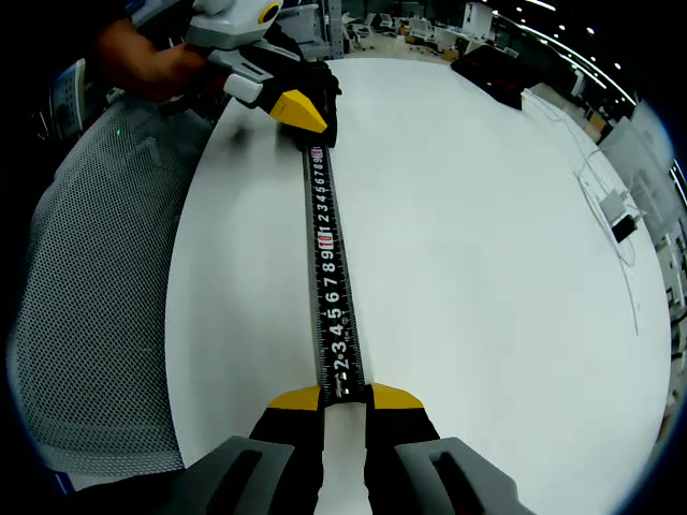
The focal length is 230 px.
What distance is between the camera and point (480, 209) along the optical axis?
165 mm

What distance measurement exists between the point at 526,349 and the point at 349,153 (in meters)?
0.23

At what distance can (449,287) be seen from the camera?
143mm

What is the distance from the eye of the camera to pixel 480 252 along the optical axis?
15.1 cm

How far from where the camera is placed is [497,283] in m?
0.14

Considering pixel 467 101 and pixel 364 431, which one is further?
pixel 467 101

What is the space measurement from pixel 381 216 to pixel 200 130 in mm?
321

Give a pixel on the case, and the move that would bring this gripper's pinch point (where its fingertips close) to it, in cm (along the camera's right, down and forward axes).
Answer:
[312, 90], offset (-3.5, -23.5, 3.9)

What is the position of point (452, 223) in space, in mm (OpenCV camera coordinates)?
(83, -38, 161)

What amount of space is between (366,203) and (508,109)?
359 mm

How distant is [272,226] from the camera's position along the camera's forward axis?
16.8 centimetres

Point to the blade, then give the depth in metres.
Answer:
[324,279], 0.137 metres

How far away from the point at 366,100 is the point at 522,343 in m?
0.32

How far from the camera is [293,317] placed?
0.465 feet

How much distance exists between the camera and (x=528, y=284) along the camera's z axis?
0.456 feet

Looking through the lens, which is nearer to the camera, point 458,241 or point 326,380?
point 326,380

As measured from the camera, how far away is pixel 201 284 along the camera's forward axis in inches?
6.03

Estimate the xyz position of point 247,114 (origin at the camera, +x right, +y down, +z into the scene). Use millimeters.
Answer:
(-143, -230, 250)

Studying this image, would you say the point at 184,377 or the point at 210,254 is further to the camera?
the point at 210,254
